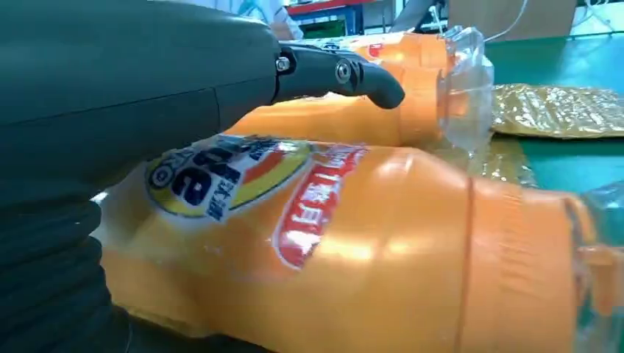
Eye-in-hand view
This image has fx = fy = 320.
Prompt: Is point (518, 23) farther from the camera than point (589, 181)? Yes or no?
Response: Yes

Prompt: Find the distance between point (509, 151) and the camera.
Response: Looking through the camera, point (509, 151) is about 237 mm away.

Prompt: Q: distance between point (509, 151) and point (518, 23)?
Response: The straight-line distance between point (509, 151) and point (518, 23) is 503 mm.

